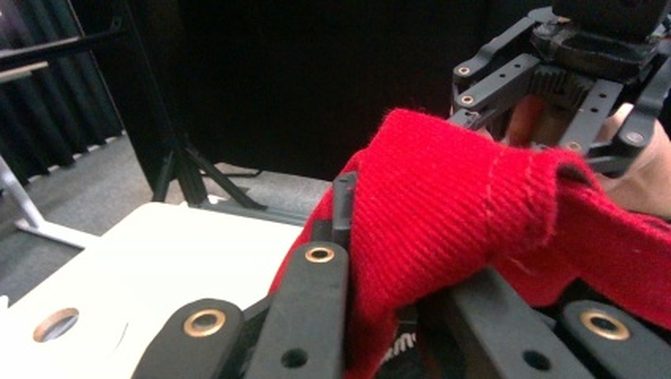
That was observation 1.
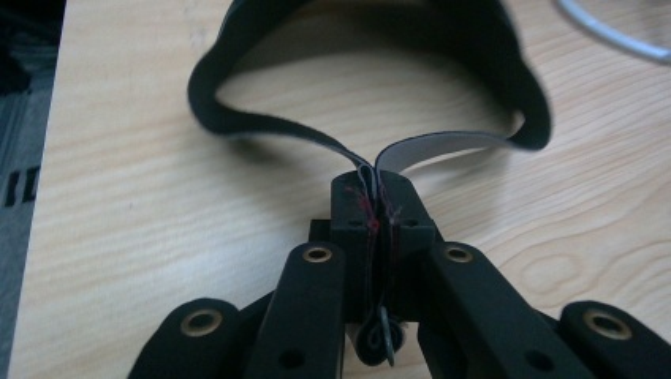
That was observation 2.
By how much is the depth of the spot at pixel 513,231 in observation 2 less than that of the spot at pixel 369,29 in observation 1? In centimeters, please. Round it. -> 97 cm
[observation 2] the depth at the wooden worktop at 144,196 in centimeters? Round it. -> around 15 cm
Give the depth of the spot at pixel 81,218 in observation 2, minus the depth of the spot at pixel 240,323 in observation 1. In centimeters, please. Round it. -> 8 cm
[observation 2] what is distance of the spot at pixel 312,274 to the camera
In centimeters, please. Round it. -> around 7 cm
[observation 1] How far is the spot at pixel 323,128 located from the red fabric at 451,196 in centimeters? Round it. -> around 134 cm
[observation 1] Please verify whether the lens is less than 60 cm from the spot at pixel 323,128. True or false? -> false
